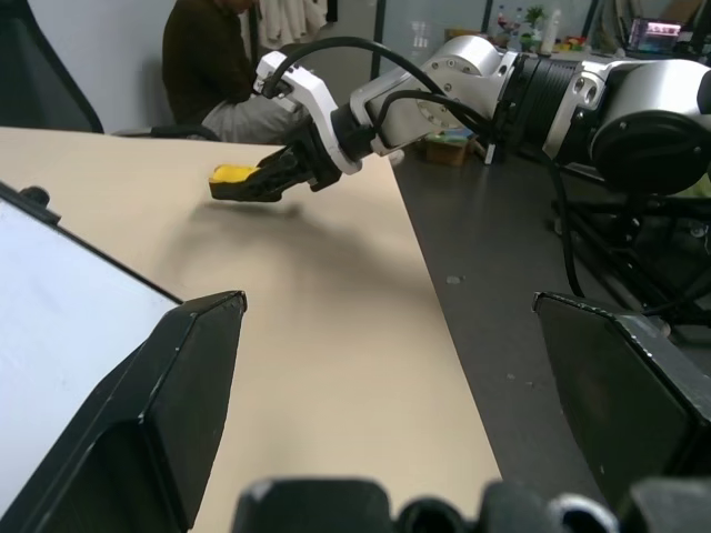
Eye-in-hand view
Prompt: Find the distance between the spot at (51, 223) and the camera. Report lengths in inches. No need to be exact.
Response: 9

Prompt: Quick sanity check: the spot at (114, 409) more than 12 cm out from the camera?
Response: No

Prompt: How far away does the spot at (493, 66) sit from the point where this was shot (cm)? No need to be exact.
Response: 30

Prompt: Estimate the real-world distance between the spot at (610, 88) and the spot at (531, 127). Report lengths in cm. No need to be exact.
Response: 5

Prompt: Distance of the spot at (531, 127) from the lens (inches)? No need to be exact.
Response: 12

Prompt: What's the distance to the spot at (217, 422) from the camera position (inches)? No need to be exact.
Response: 3

